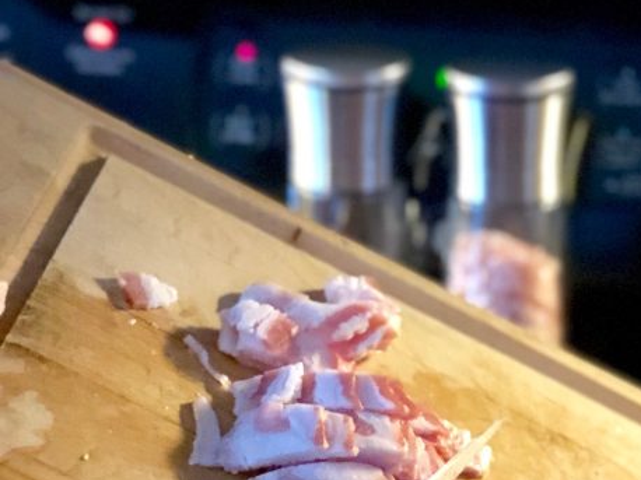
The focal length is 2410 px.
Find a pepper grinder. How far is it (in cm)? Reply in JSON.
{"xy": [510, 191], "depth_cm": 146.4}
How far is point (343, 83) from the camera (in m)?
1.430
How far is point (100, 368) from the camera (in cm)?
108.9
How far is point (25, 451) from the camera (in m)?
1.037
